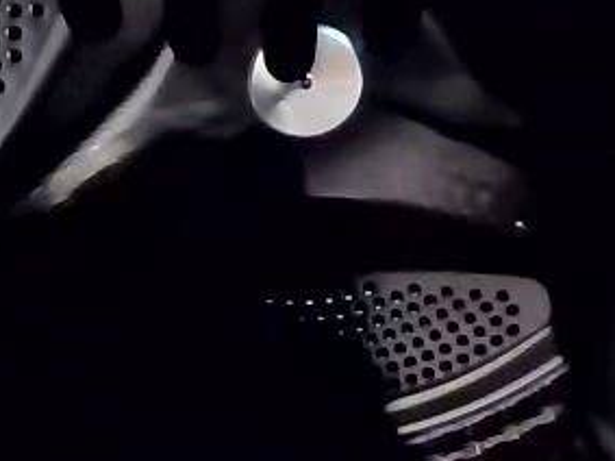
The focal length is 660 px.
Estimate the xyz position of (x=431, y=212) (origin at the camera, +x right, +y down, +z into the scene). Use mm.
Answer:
(84, -14, 452)

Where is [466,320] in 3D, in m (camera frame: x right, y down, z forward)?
(0.112, 0.063, 0.485)

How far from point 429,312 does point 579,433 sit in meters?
0.364

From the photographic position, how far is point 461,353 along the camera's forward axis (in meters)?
0.480

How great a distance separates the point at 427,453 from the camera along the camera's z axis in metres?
0.485

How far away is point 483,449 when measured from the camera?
0.470 m

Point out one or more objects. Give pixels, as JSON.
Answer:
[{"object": "small round polished disc", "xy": [305, 92]}]

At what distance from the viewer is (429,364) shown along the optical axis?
18.89 inches

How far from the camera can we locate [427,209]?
45.2 centimetres

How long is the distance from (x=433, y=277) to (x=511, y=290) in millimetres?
56

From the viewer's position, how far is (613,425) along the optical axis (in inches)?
4.44

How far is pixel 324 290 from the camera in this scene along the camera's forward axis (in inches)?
18.55

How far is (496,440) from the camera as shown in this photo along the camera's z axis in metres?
0.463
